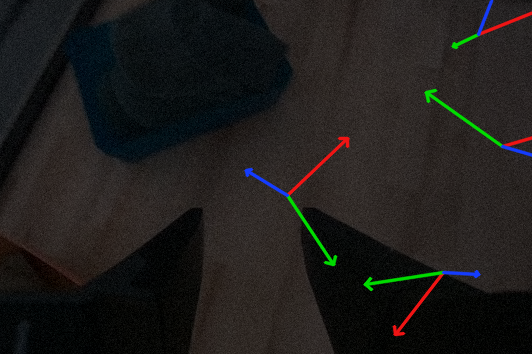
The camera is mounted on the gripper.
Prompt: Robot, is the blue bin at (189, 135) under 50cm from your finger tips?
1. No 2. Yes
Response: 2. Yes

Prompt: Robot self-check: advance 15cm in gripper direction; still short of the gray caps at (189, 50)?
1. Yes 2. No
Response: 1. Yes

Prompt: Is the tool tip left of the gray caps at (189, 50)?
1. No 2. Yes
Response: 1. No

